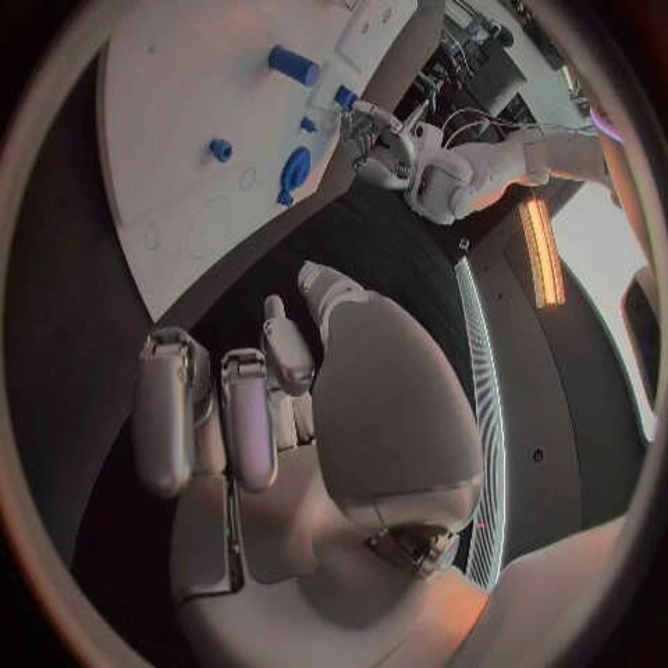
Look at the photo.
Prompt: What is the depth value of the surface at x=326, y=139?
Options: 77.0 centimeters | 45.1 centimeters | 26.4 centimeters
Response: 26.4 centimeters

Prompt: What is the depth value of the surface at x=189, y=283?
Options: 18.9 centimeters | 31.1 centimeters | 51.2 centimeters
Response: 18.9 centimeters

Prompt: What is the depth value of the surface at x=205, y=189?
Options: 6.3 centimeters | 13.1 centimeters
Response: 13.1 centimeters

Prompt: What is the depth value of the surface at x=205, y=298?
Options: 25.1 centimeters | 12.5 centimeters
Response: 25.1 centimeters

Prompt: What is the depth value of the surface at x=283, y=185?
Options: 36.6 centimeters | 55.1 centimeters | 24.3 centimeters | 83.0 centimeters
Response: 24.3 centimeters

